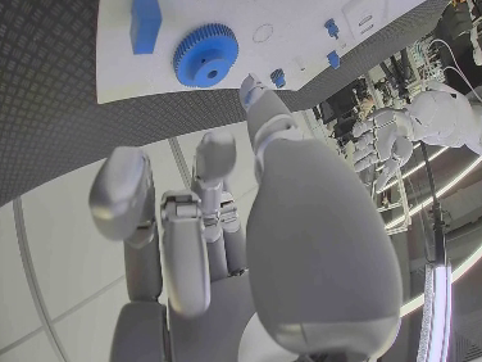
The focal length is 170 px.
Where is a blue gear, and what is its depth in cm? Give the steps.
Location: (204, 57)
Endpoints: (180, 81), (231, 31)
Size in the image = sqrt((231 - 180)^2 + (81 - 31)^2) = 71 px
Physical size ≈ 5.7 cm
Distance from the camera = focal length * physical size / size in the image = 170 * 5.7 / 71 = 13.6 cm
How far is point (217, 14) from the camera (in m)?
0.110
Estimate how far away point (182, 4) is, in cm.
8.7
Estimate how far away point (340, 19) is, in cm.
18.5
